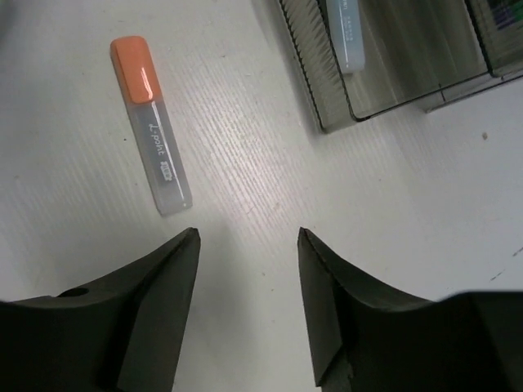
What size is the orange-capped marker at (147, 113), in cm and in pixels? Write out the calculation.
True size ≈ 11.7 cm
Edge pixels: (125, 37), (177, 211)
Size in the image = √((177 - 125)² + (211 - 37)²) = 182 px
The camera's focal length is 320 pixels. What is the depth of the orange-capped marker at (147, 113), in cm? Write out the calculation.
Distance = focal length × true size / size in the image = 320 × 11.7 / 182 = 20.6 cm
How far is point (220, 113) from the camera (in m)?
0.23
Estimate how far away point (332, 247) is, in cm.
24.9
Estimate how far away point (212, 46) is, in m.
0.23
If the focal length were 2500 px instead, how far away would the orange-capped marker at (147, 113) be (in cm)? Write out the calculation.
Distance = focal length × true size / size in the image = 2500 × 11.7 / 182 = 160.7 cm
